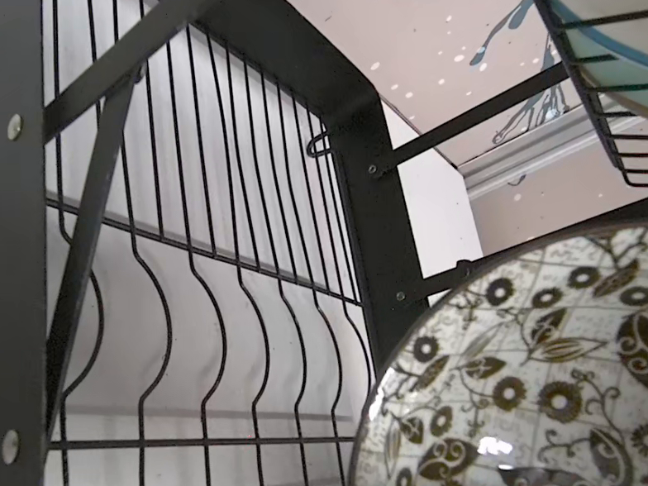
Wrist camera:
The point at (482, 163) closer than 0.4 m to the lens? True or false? False.
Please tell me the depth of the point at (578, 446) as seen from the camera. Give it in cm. 15.1 cm.
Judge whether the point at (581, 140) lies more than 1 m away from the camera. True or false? False.
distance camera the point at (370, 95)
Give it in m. 0.451 m.
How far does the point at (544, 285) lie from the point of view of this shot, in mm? 131 mm.
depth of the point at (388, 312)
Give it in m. 0.401 m.
